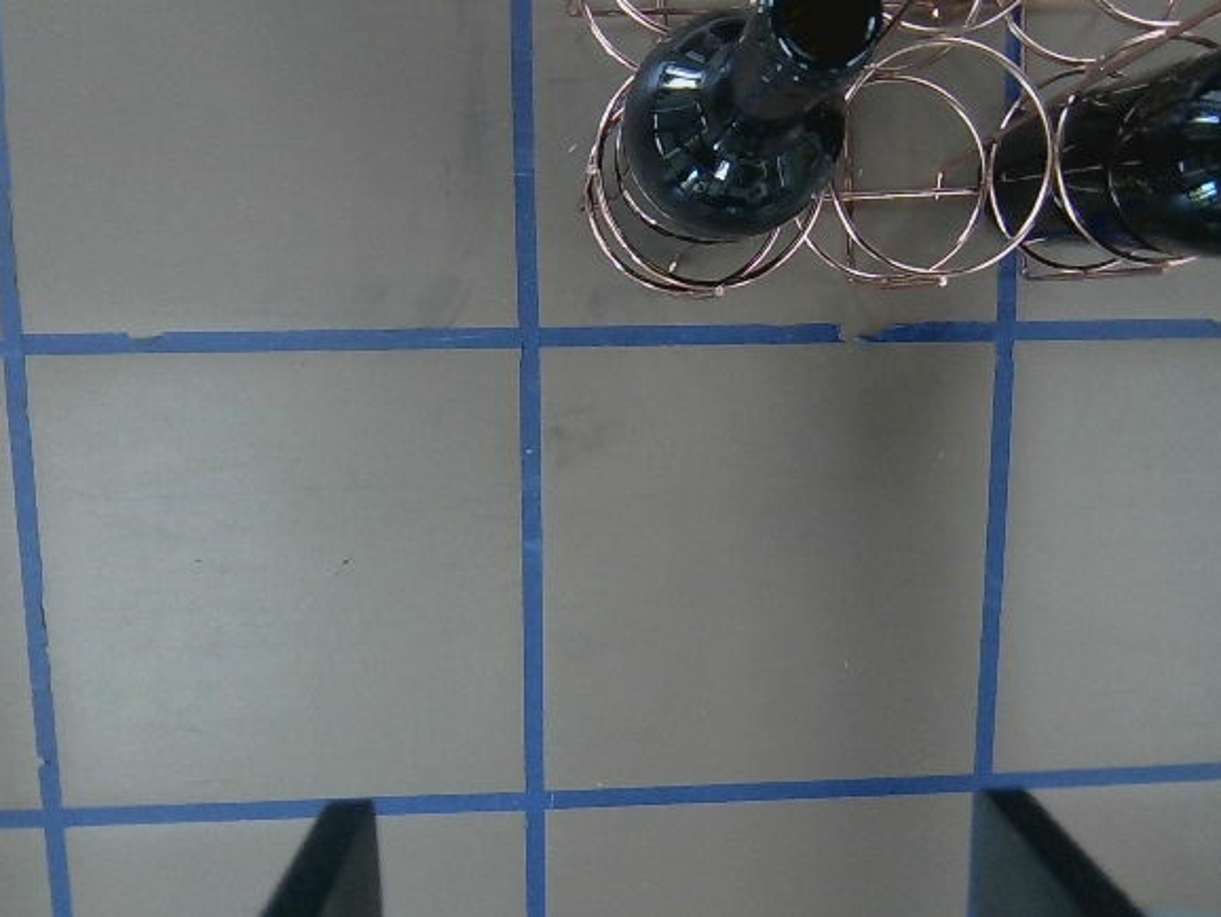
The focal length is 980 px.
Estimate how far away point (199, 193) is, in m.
0.46
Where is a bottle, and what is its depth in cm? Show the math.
Pixel: (734, 106)
Edge pixels: (713, 14), (815, 194)
Apparent size = √((815 − 713)² + (194 − 14)²) = 207 px
Physical size ≈ 6.2 cm
Depth = focal length × physical size / apparent size = 980 × 6.2 / 207 = 29.4 cm
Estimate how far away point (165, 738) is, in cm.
49.1
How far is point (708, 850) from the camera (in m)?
0.51
